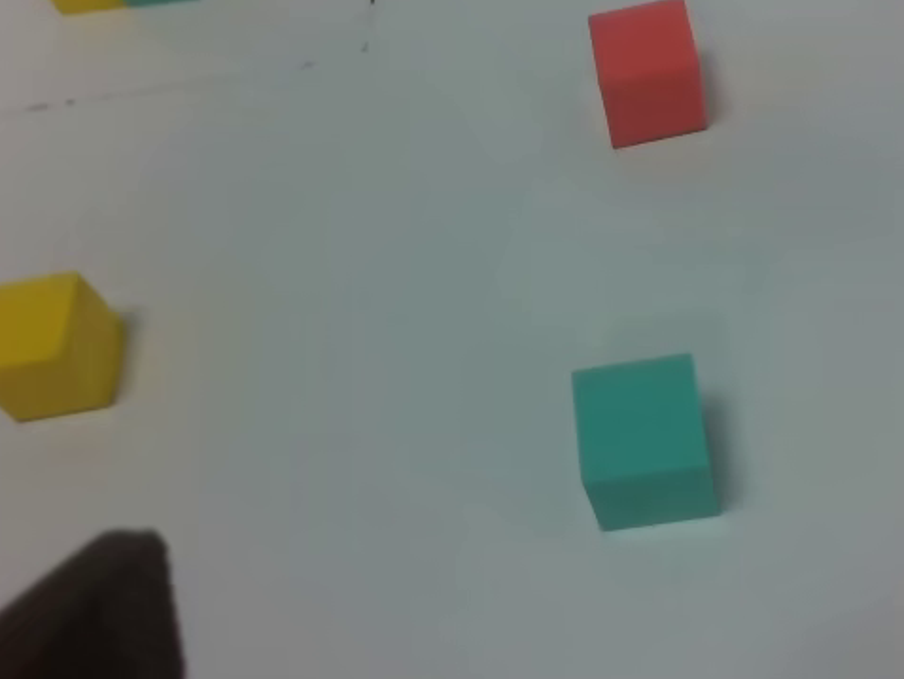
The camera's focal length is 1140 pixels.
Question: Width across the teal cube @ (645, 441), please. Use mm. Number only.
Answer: 40

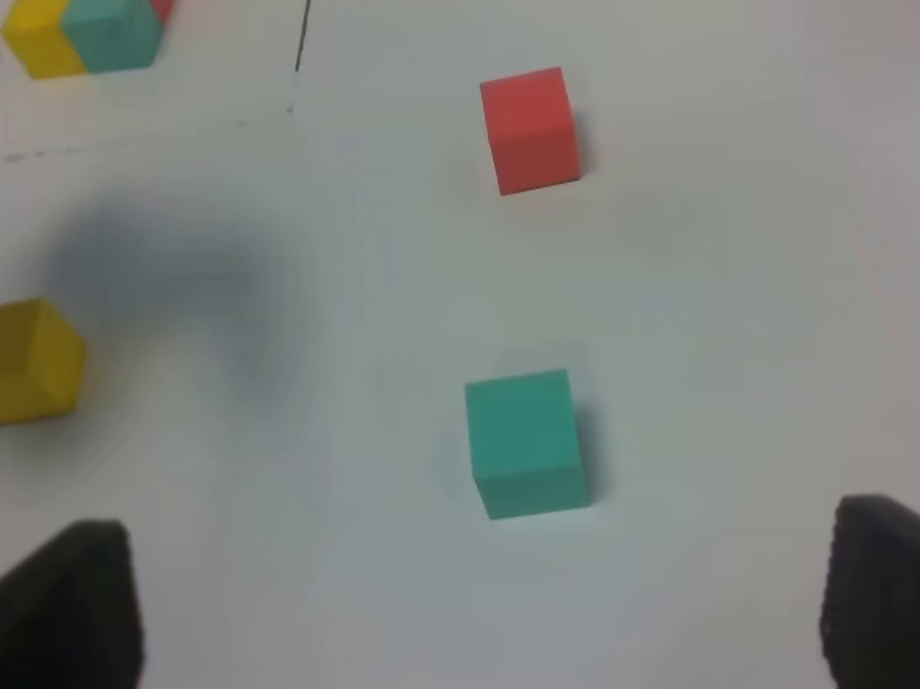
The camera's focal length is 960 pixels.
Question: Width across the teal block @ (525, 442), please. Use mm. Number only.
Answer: 39

